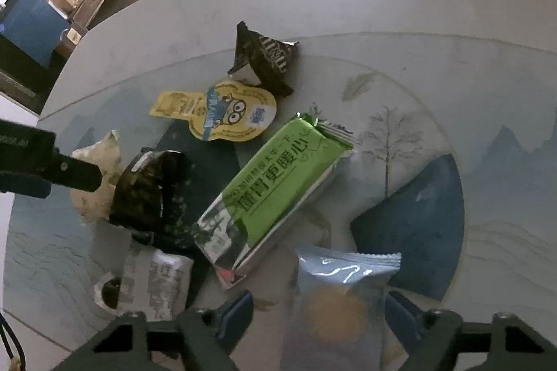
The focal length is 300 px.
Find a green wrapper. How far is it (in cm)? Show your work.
Location: (281, 173)
Edges: (206, 256), (329, 123)
Size in the image = √((329 - 206)² + (256 - 123)²) = 181 px
True size ≈ 11.4 cm
Distance = focal length × true size / size in the image = 300 × 11.4 / 181 = 18.9 cm
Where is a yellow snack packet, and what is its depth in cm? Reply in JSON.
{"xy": [234, 111], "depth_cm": 20.7}
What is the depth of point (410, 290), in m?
0.174
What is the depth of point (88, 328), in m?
0.209
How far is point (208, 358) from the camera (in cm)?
6.5
